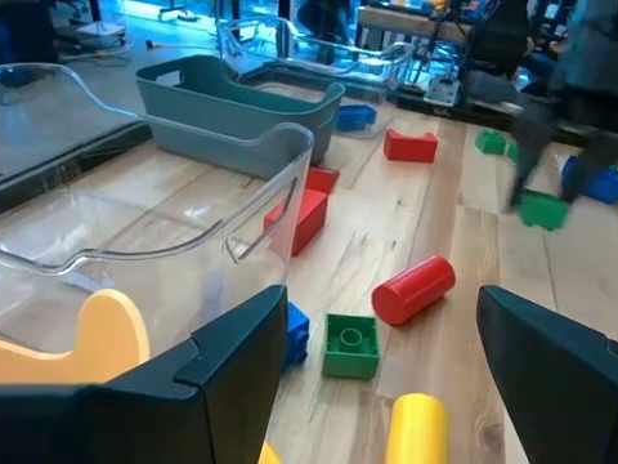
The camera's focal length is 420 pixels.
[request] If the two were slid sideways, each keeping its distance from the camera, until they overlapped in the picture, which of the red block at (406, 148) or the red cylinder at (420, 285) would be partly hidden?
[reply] the red block
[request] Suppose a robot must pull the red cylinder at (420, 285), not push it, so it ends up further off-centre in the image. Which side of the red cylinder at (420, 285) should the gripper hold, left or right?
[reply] right
